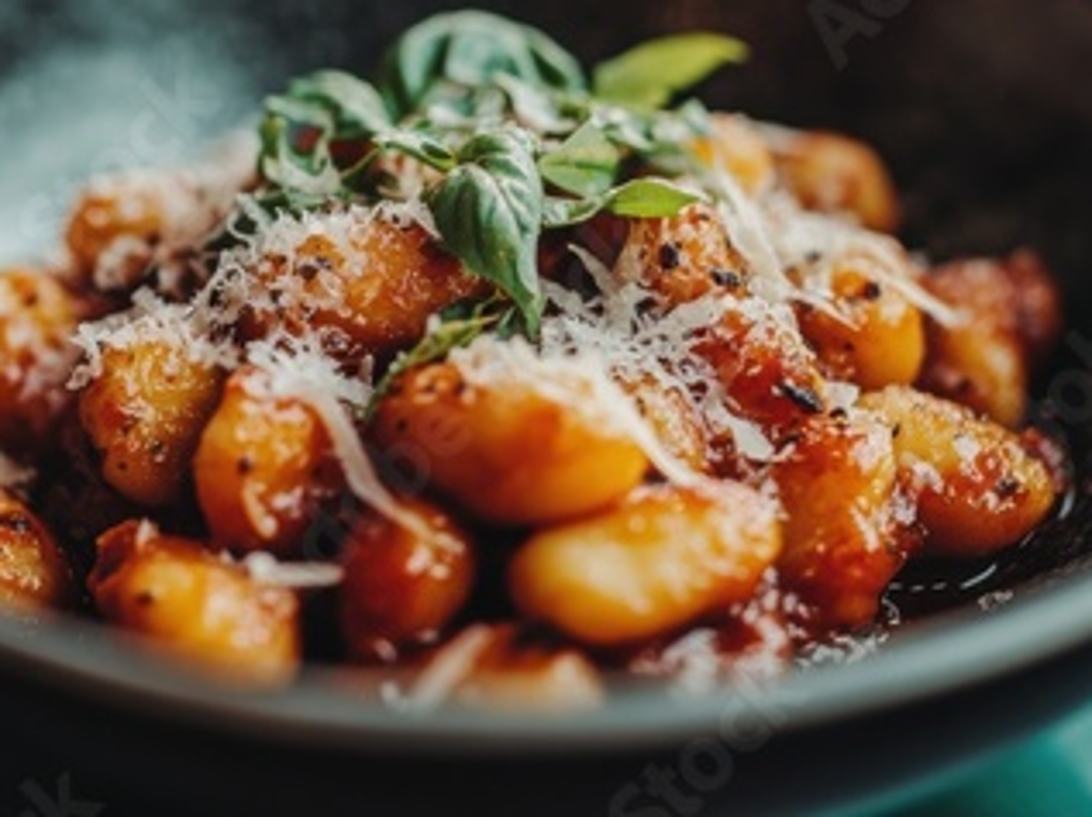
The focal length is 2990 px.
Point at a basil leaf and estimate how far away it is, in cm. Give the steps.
Location: (470, 60)
Endpoints: (380, 70), (566, 53)
Size in the image = sqrt((566 - 380)^2 + (70 - 53)^2) = 187 px
Actual size: about 2.5 cm
Distance from the camera = focal length * actual size / size in the image = 2990 * 2.5 / 187 = 40.0 cm
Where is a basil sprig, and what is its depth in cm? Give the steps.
Location: (494, 143)
Endpoints: (266, 149), (707, 129)
Size in the image = sqrt((707 - 266)^2 + (149 - 129)^2) = 441 px
Actual size: about 5.5 cm
Distance from the camera = focal length * actual size / size in the image = 2990 * 5.5 / 441 = 37.3 cm
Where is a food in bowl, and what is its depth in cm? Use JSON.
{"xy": [494, 384], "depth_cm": 31.9}
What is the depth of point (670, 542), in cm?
31.5
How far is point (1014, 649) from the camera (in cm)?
28.7
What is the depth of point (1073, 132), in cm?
43.0
